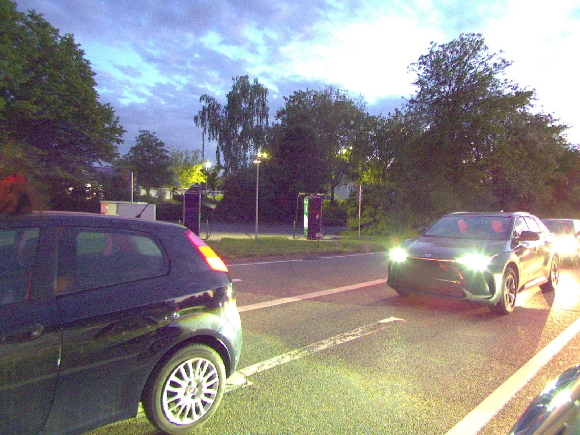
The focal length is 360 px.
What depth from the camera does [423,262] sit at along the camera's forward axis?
19.7 ft

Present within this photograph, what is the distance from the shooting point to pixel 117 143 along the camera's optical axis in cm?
2243

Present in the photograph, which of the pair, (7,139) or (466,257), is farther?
(7,139)

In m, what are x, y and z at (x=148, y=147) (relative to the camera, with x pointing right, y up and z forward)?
(-18.33, 8.74, 45.36)

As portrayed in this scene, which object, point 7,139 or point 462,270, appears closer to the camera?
point 462,270

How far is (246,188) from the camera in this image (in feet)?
116

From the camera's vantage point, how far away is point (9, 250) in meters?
1.97

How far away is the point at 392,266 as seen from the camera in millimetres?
6828

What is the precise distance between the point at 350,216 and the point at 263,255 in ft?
44.3

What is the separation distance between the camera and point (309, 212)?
18459mm

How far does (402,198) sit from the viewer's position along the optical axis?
26.9 meters

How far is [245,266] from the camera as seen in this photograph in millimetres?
10106

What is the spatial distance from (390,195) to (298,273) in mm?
18375

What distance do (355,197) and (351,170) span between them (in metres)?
21.1

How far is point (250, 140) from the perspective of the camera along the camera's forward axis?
37816mm

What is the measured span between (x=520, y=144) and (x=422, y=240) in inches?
1442

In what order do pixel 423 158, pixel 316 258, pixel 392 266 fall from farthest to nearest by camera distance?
pixel 423 158, pixel 316 258, pixel 392 266

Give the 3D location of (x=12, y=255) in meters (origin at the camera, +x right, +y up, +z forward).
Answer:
(-1.58, -0.21, 1.95)

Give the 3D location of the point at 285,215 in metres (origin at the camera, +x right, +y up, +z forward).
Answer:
(-0.50, 0.21, 36.29)

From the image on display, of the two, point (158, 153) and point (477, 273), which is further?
point (158, 153)

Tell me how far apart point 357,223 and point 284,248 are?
10852 millimetres

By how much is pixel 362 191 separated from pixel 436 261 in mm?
19739

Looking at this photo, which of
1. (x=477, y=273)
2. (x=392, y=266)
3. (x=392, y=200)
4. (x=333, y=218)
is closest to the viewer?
(x=477, y=273)
